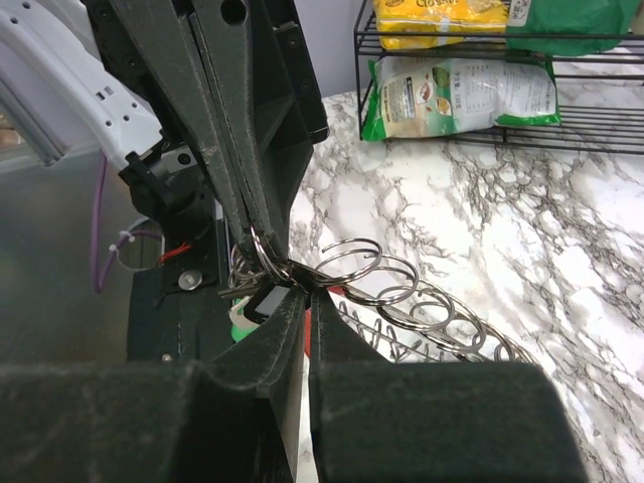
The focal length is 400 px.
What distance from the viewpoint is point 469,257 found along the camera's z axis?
47.3 centimetres

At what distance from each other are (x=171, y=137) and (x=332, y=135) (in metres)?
0.49

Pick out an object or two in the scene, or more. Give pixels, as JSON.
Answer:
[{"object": "keyring", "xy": [387, 292]}]

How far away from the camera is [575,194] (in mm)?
513

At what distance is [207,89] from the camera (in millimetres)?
125

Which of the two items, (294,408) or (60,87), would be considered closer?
(294,408)

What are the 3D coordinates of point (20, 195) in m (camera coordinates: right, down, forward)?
(-0.503, -0.079, 0.646)

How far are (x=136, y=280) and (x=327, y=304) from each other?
1.499ft

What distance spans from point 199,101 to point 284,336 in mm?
78

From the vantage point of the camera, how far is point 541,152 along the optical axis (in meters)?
0.57

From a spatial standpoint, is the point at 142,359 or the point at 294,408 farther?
the point at 142,359

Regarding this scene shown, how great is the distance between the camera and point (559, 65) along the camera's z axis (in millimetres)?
682

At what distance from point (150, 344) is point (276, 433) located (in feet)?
1.40

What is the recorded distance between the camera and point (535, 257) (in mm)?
462

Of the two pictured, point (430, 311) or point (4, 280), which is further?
point (4, 280)

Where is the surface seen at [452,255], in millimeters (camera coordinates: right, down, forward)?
(155, 14, 478)

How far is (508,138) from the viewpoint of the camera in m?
0.59

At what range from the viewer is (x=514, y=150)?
577 millimetres
